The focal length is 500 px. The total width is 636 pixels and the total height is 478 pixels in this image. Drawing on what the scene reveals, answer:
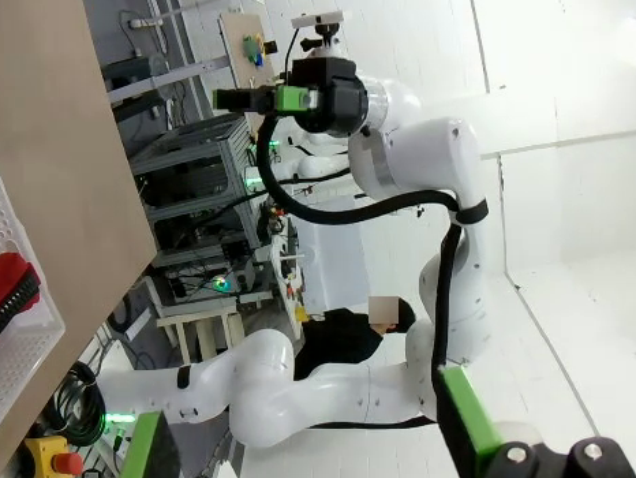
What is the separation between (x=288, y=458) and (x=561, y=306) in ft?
7.820

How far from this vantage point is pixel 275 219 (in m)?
2.805

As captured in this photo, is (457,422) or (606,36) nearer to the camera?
(457,422)

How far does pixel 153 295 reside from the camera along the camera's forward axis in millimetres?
2839

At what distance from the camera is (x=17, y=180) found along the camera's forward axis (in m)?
0.604

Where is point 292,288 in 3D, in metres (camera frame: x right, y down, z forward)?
(-0.134, 0.266, 2.643)

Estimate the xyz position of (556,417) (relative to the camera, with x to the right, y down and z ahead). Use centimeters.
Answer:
(142.2, 103.4, 257.6)

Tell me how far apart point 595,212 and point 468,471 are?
4644 millimetres

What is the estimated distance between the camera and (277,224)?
2.810 m

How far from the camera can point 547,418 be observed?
2.589 metres

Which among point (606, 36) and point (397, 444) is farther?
point (606, 36)

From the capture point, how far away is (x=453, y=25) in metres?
3.545

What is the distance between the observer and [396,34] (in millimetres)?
3614

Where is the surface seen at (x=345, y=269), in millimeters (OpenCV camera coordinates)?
(168, 182, 2956)

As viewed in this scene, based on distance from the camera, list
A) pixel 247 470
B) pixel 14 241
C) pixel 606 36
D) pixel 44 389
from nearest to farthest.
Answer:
pixel 14 241
pixel 44 389
pixel 247 470
pixel 606 36

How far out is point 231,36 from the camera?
215.5cm

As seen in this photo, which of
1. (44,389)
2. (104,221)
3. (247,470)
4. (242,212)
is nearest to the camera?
(44,389)

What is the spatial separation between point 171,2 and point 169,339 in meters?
2.701

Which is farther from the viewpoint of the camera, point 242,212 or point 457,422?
point 242,212

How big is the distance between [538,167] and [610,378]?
1927 mm

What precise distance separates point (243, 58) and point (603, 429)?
277.4 cm

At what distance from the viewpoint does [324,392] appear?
0.848 metres

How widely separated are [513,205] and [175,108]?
288.3 centimetres
